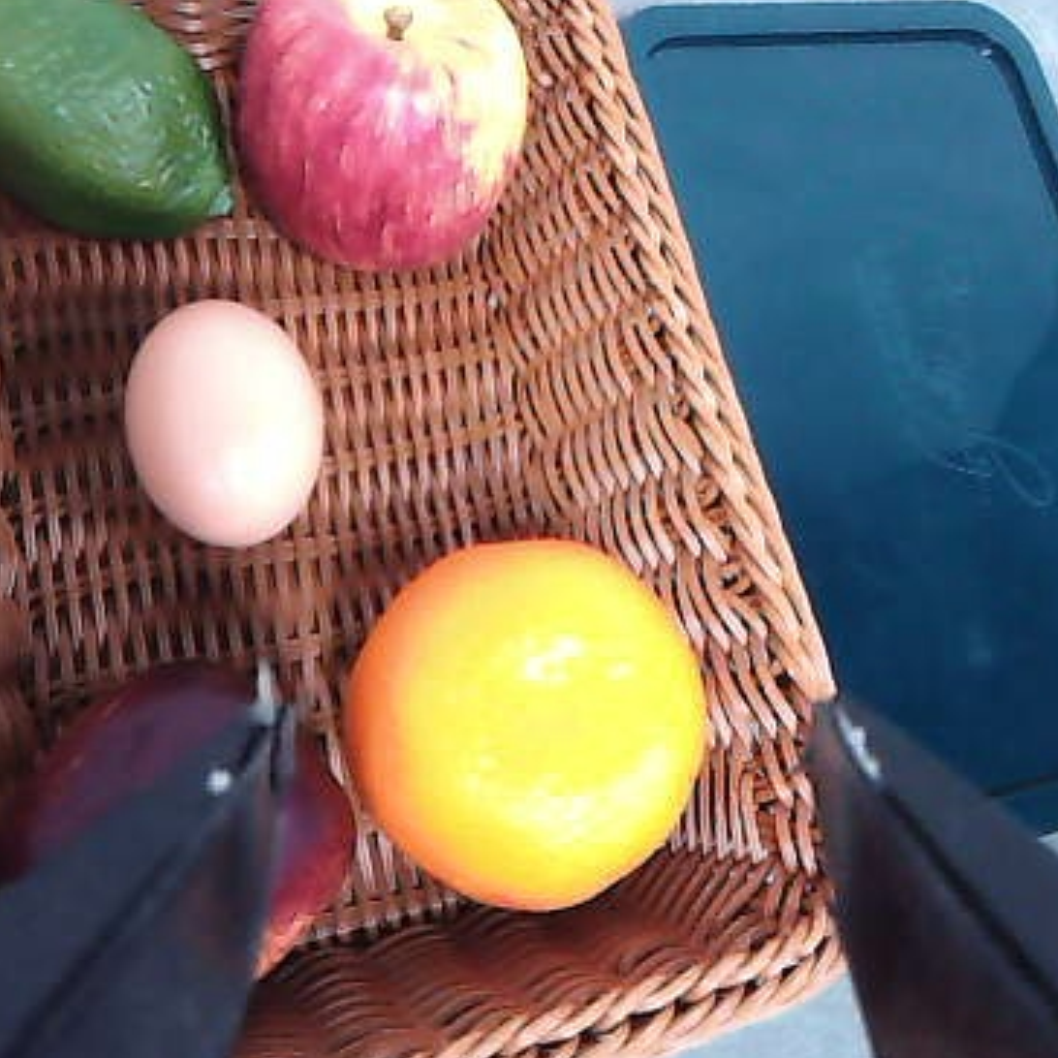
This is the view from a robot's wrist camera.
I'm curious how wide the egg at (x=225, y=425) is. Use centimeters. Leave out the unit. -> 4.2
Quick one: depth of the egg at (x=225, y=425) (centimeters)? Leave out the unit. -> 28.9
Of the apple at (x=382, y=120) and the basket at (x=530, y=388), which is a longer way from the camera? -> basket
